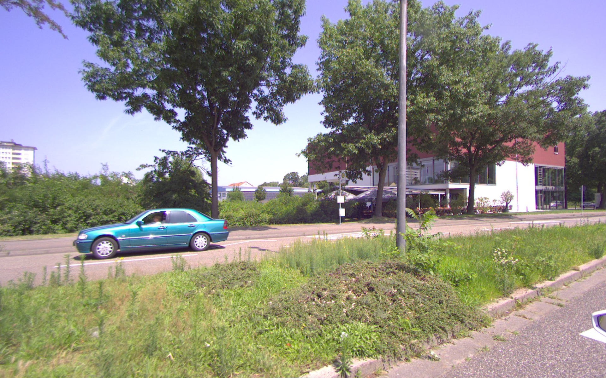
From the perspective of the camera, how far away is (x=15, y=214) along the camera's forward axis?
17.9m

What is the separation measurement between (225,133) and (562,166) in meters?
69.1

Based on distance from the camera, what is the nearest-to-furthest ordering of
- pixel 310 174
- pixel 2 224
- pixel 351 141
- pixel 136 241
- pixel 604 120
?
pixel 2 224
pixel 136 241
pixel 351 141
pixel 604 120
pixel 310 174

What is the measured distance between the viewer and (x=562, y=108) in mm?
23019

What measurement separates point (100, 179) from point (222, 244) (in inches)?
679

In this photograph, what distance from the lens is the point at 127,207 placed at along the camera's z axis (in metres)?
21.4

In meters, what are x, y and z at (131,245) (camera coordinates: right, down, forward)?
(-5.22, 1.58, 9.33)

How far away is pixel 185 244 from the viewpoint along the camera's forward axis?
1126 centimetres

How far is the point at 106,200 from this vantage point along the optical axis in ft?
68.8

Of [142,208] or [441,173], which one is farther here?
[441,173]

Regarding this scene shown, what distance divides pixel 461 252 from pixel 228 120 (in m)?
12.4

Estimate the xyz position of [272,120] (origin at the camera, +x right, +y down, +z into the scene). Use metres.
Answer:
(-1.75, -3.64, 16.61)

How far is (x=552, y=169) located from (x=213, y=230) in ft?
207

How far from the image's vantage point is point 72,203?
19.7 m

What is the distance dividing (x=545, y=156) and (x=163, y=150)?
194 ft

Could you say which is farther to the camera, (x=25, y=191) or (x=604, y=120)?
(x=604, y=120)

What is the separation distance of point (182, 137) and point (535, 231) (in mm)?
14617

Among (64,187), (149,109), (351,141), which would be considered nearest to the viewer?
(149,109)

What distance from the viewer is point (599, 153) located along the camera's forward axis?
43.7 m

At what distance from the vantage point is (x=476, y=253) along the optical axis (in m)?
5.96

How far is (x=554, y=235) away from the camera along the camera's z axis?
348 inches

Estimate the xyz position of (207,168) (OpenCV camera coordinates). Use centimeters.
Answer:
(-654, -143, 2069)

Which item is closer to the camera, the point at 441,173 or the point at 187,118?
the point at 187,118
